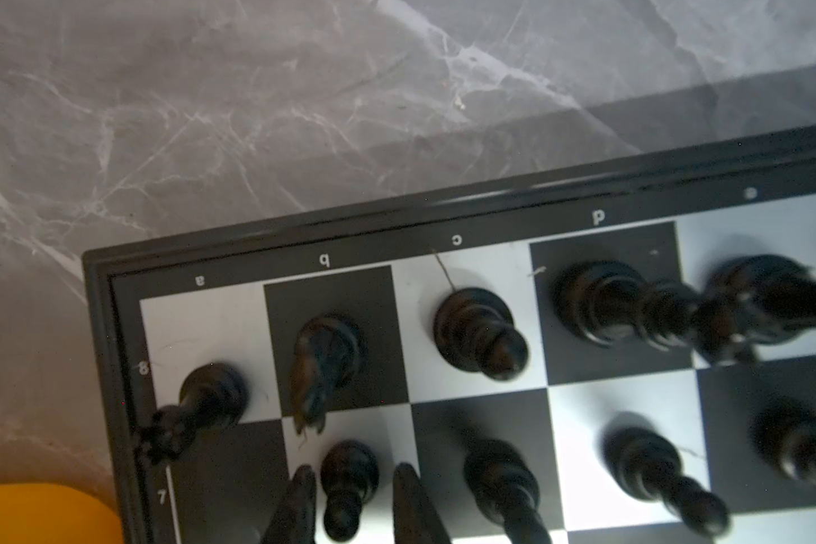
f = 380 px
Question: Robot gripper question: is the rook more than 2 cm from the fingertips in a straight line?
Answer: Yes.

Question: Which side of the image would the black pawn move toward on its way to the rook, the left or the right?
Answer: left

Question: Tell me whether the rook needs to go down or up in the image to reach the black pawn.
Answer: down

